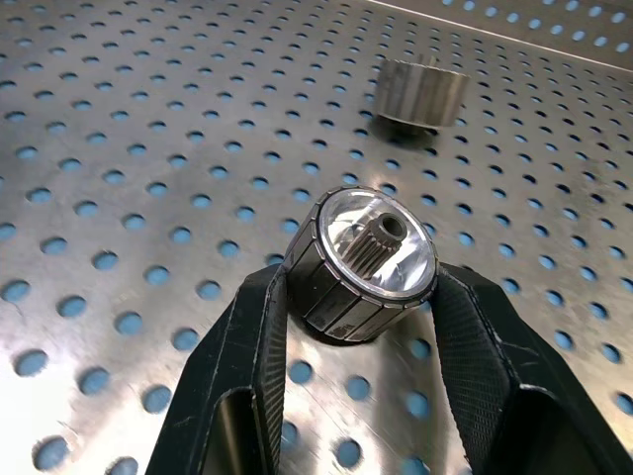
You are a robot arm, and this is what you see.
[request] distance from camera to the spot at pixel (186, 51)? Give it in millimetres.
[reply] Roughly 181 mm.
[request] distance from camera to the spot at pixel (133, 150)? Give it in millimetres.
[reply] Roughly 138 mm.
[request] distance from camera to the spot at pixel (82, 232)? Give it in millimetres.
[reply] Roughly 114 mm.
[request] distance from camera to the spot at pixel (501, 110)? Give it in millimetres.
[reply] Roughly 197 mm.
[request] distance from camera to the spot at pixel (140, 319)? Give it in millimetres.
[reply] Roughly 101 mm.
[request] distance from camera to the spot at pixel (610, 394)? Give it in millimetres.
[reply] Roughly 111 mm.
